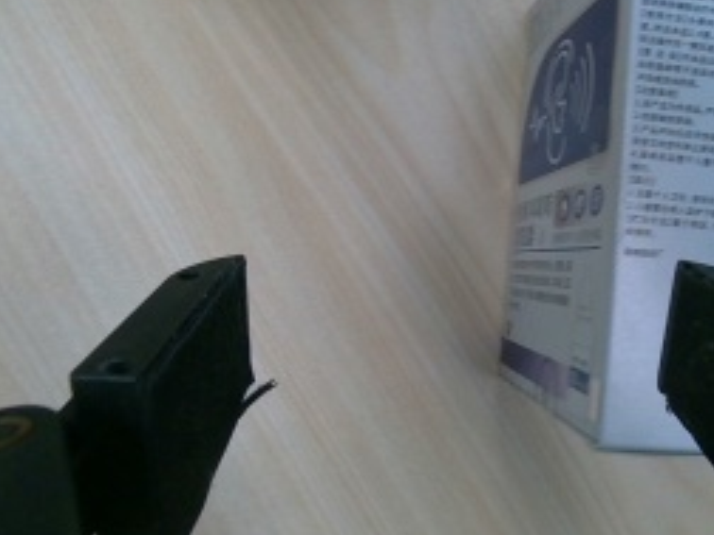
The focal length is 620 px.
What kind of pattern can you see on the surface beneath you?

It has a light wood-grain pattern with streaks running diagonally.

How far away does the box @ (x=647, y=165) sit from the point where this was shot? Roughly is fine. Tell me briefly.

That's 5 inches.

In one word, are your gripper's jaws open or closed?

Open

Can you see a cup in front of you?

No, there is no cup in view.

